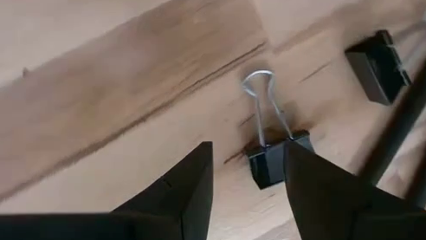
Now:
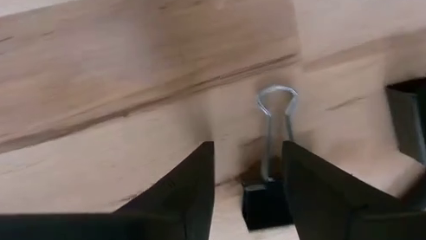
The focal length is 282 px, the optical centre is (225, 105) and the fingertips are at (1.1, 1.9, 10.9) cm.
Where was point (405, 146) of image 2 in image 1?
[373, 95]
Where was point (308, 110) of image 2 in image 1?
[286, 84]
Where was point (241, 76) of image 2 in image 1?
[226, 69]
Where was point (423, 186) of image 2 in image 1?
[396, 123]
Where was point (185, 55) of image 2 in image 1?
[181, 63]
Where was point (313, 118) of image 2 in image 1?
[292, 90]
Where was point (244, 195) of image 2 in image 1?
[251, 163]
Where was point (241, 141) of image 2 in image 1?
[239, 122]
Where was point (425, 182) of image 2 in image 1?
[397, 119]
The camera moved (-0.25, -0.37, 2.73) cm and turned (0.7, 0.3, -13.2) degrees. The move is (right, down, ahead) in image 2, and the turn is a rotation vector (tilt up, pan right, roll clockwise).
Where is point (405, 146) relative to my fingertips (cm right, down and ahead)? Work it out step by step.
In image 1: (373, 95)
Lens distortion: small
Without the rotation = (373, 95) rotated by (-0.7, -0.3, 13.2) degrees = (369, 132)
Parallax in x = 369 − 405 = -36 px
Pixels from centre = 369 − 225 = 144 px
Depth = (focal length × move right − pixels from centre × move ahead) / parallax = (282 × (-0.25) − 144 × 2.73) / (-36) = (-70.5 − 393.12) / (-36) = -463.62 / (-36) = 12.9 cm
Right of the camera = (x − centre x) × depth / focal length = (405 − 225) × 12.9 / 282 = 8.2 cm
Down from the camera = (y − centre y) × depth / focal length = (146 − 105) × 12.9 / 282 = 1.9 cm
From the fingertips = (right, down, depth) − fingertips = (8.2, 1.9, 12.9) − (1.1, 1.9, 10.9) = (7.1, 0.0, 2.0) cm
Between the fingers? no
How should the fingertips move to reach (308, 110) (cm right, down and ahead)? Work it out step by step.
In image 1: (286, 84)
Lens distortion: small
Without the rotation = (286, 84) rotated by (-0.7, -0.3, 13.2) degrees = (287, 102)
Parallax in x = 287 − 308 = -21 px
Pixels from centre = 287 − 225 = 62 px
Depth = (focal length × move right − pixels from centre × move ahead) / parallax = (282 × (-0.25) − 62 × 2.73) / (-21) = (-70.5 − 169.26) / (-21) = -239.76 / (-21) = 11.4 cm
Right of the camera = (x − centre x) × depth / focal length = (308 − 225) × 11.4 / 282 = 3.4 cm
Down from the camera = (y − centre y) × depth / focal length = (110 − 105) × 11.4 / 282 = 0.2 cm
From the fingertips = (right, down, depth) − fingertips = (3.4, 0.2, 11.4) − (1.1, 1.9, 10.9) = (2.3, -1.7, 0.5) cm
Between the fingers? maybe
